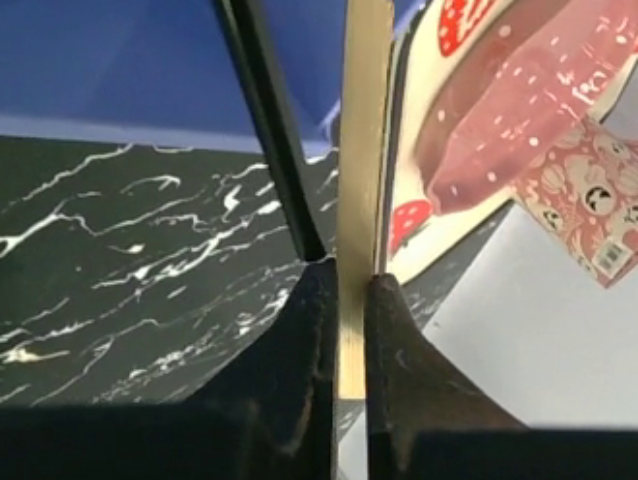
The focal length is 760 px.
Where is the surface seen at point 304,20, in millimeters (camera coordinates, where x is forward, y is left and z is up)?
(186, 4, 55)

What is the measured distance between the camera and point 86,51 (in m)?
0.140

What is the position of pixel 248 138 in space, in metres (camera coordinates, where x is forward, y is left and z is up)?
(0.158, 0.015, 0.021)

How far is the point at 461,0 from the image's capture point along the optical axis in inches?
12.98

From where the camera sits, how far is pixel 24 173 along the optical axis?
239 millimetres

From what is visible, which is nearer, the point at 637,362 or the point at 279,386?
the point at 279,386

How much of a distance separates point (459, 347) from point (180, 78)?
0.090 meters

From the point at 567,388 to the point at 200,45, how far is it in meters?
0.684

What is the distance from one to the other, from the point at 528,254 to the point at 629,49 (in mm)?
302

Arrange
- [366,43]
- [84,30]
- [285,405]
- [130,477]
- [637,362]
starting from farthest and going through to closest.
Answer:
[637,362]
[84,30]
[366,43]
[285,405]
[130,477]

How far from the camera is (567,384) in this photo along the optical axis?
76.8 cm

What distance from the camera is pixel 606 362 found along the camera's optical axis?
72.4 centimetres

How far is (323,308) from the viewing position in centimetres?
11.8

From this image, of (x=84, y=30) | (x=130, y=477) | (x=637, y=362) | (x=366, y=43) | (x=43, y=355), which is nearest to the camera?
(x=130, y=477)

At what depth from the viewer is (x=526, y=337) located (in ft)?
2.586

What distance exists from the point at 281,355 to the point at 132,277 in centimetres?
24.8

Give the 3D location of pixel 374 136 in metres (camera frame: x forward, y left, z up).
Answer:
(0.121, -0.009, 0.017)

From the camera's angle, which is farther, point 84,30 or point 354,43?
point 84,30

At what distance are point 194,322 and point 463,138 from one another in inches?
7.30

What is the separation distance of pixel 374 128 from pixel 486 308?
0.723 m

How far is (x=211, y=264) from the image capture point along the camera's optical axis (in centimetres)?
37.6

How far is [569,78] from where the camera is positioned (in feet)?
1.585

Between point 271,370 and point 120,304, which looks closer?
point 271,370
